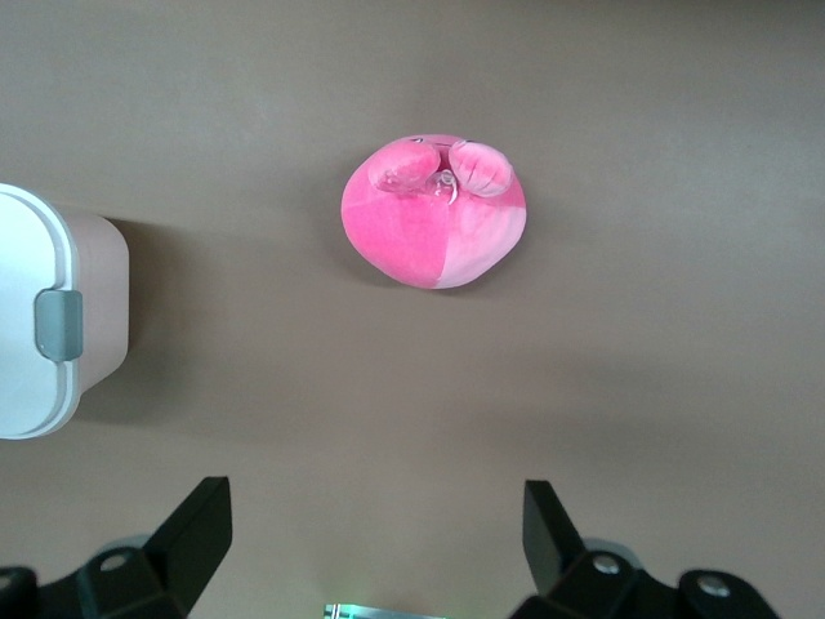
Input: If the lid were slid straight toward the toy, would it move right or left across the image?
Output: Right
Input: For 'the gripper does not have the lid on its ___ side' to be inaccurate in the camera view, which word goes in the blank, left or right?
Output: Left
